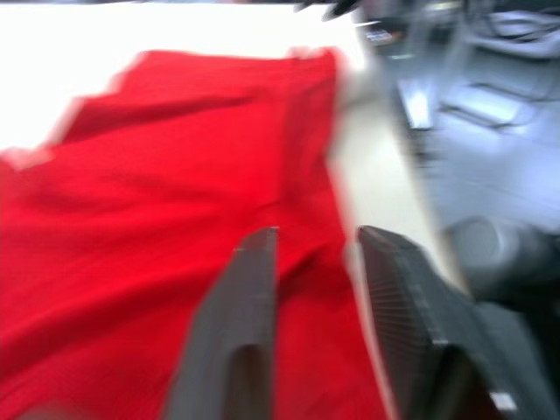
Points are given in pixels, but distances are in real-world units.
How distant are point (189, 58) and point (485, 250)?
39.9cm

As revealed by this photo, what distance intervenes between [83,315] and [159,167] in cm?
12.8

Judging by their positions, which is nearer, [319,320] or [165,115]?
[319,320]

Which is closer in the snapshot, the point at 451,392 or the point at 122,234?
the point at 451,392

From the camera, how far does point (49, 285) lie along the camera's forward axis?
0.594 ft

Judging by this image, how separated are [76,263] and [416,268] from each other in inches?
7.43

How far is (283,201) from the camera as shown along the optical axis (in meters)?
0.231

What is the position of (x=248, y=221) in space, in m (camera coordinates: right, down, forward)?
(-0.020, 0.008, 0.217)

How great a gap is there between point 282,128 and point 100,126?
6.24 inches

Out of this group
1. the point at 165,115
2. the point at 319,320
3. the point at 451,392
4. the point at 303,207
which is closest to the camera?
the point at 451,392

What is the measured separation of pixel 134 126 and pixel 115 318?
197mm

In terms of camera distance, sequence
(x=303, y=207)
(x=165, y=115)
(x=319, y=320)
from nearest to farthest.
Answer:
(x=319, y=320) → (x=303, y=207) → (x=165, y=115)

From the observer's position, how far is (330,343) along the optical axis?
15.6 centimetres

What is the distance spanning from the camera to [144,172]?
0.839 ft

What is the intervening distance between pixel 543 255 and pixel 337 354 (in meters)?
0.291

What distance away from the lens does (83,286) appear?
0.588 ft

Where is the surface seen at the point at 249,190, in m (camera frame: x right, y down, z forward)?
(-0.021, -0.013, 0.240)

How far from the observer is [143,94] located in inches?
12.95

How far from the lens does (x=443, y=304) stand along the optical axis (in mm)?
62

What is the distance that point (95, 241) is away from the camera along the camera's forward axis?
204mm

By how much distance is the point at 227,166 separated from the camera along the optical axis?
26.0 centimetres

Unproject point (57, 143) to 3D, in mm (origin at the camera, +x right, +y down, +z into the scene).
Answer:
(-181, -54, 278)

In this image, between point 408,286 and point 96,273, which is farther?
point 96,273
